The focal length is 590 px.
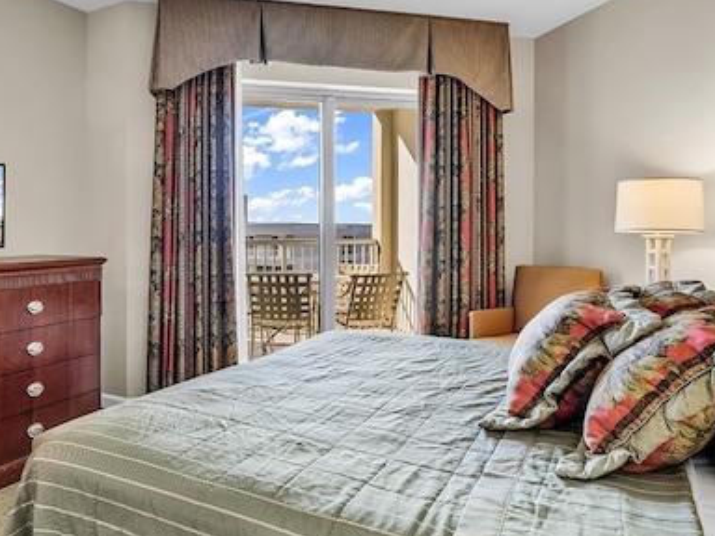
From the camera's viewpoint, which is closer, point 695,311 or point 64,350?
point 695,311

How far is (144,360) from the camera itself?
3.70 m

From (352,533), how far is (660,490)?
24.6 inches

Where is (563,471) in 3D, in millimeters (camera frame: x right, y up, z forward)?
(416, -418, 1303)

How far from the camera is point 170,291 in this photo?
363cm

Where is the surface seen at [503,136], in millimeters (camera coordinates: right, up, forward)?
(1048, 969, 4410)

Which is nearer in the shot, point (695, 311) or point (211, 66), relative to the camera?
point (695, 311)

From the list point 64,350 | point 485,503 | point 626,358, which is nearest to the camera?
point 485,503

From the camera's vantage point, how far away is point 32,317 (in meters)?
2.73

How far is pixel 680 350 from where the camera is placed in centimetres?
134

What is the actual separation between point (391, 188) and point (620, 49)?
172 cm

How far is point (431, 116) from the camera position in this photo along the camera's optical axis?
4194 millimetres

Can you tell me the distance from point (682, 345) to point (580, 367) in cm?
27

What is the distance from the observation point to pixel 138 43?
3549 mm

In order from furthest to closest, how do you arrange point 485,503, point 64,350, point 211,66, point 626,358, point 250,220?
point 250,220 → point 211,66 → point 64,350 → point 626,358 → point 485,503

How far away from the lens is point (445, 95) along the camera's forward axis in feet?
13.7

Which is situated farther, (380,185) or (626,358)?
(380,185)

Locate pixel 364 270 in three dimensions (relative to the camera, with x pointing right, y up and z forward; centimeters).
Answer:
(3, -1, 447)

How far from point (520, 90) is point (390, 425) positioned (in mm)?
3525

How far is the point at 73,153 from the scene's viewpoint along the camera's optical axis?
3620 mm

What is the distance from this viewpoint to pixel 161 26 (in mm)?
3400

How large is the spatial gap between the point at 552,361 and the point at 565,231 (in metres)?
2.94

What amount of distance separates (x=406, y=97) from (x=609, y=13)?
137cm
